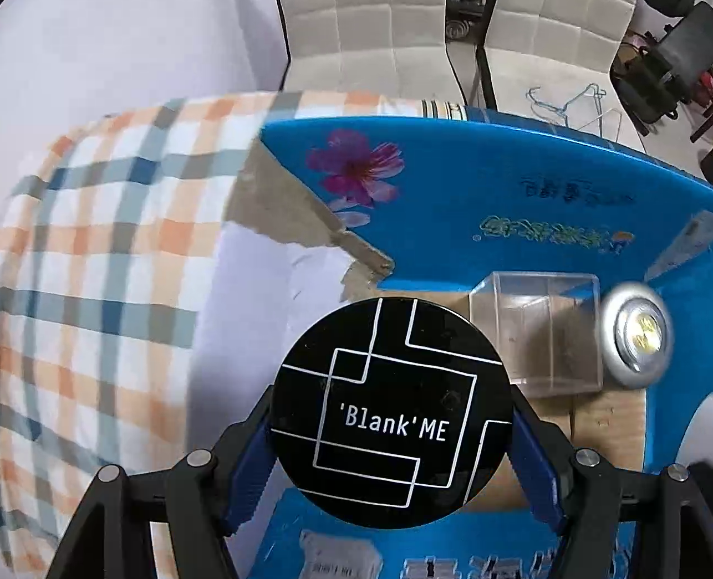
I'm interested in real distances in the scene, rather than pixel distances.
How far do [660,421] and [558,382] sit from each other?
10.5 centimetres

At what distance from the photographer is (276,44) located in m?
0.890

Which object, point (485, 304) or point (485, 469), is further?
point (485, 304)

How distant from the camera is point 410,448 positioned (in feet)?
0.289

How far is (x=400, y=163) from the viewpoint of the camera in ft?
0.486

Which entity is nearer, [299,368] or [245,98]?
[299,368]

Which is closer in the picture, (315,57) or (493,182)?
(493,182)

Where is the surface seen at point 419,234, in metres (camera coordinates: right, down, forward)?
(0.035, -0.031, 0.185)

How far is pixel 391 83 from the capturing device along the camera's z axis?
2.169 feet

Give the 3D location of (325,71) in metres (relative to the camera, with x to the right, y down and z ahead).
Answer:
(-0.089, -0.528, 0.698)

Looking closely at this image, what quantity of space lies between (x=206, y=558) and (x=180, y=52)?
2.599 ft

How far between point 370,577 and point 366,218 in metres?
0.198

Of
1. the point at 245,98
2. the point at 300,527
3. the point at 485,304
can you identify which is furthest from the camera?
the point at 245,98

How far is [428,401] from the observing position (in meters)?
0.091

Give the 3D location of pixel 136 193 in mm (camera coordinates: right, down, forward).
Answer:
(-212, -92, 266)

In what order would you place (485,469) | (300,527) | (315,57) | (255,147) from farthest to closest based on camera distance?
(315,57) → (300,527) → (255,147) → (485,469)

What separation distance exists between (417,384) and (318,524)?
0.465ft

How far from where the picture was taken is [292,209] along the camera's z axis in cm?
16.4

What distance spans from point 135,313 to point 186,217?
9.1cm

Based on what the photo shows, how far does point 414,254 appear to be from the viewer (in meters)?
0.200

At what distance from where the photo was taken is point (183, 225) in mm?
254

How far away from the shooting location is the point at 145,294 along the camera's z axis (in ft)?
0.796

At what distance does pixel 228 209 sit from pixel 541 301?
0.658ft
